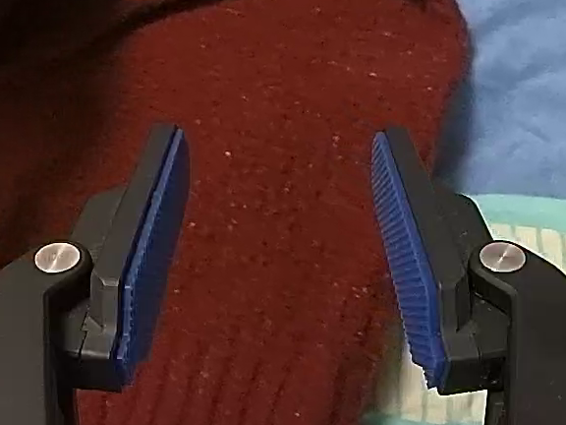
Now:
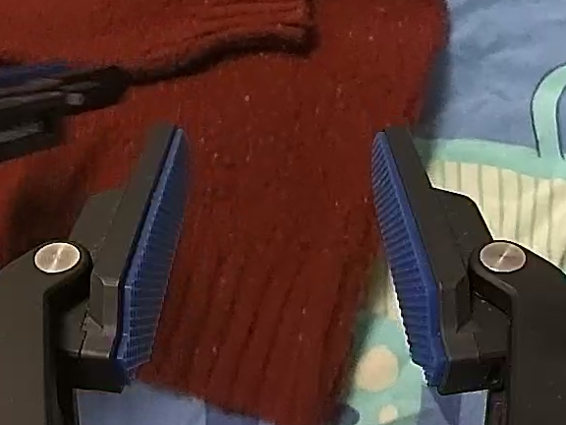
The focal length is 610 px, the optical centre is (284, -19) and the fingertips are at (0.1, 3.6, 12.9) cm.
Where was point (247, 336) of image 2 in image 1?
out of view
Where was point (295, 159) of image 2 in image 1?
[286, 228]
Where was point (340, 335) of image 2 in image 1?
out of view
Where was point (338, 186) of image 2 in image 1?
[337, 260]
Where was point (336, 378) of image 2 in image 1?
out of view
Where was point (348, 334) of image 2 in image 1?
out of view
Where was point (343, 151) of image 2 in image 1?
[343, 213]
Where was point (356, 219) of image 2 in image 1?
[356, 310]
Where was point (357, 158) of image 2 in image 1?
[358, 216]
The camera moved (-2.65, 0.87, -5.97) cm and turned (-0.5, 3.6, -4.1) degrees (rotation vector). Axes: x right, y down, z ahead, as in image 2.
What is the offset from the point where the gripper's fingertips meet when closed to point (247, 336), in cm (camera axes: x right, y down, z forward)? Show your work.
In image 1: out of view, so can't triangulate
Depth ≈ 24.1 cm
Right of the camera ≈ -1.7 cm
Down from the camera ≈ 16.0 cm
From the fingertips = (right, down, depth) - fingertips = (-1.7, 16.0, 24.1) - (0.1, 3.6, 12.9) = (-1.8, 12.4, 11.2) cm
If I closed now, would that point be between the fingertips? no
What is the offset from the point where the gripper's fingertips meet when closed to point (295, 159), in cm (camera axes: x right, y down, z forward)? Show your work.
In image 1: (286, 228)
Lens distortion: large, but it mostly cancels out here
With the camera's turn undone = (286, 228) rotated by (0.5, -3.6, 4.1) degrees = (230, 221)
Shift in x = 230 - 295 = -65 px
Pixels from centre = 230 - 284 = -54 px
Depth = (focal length * move right - pixels from centre * move ahead) / shift = (610 * (-2.65) - (-54) * (-5.97)) / (-65) = (-1616.5 - 322.38) / (-65) = -1938.88 / (-65) = 29.8 cm
Right of the camera ≈ 0.6 cm
Down from the camera ≈ 9.0 cm
From the fingertips = (right, down, depth) - fingertips = (0.6, 9.0, 29.8) - (0.1, 3.6, 12.9) = (0.5, 5.4, 16.9) cm
If I closed now, would that point be between the fingertips? no
